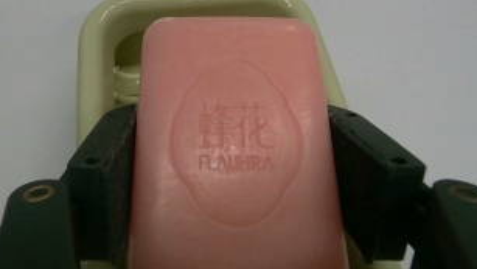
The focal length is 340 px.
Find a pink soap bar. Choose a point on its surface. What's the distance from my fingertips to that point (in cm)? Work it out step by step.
Where the fingertips would meet: at (221, 133), depth ≈ 11.4 cm
Pink soap bar: at (236, 230), depth ≈ 7.4 cm
Forward = object depth - fingertip depth = 7.4 - 11.4 = -4.0 cm
Right of the fingertips ≈ 0.0 cm
Down from the fingertips ≈ 1.9 cm
Total distance = √(forward² + right² + down²) = √((-4.0)² + 0.0² + 1.9²) = 4.4 cm
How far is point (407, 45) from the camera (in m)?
0.157
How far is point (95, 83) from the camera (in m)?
0.109
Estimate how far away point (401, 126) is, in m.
0.140
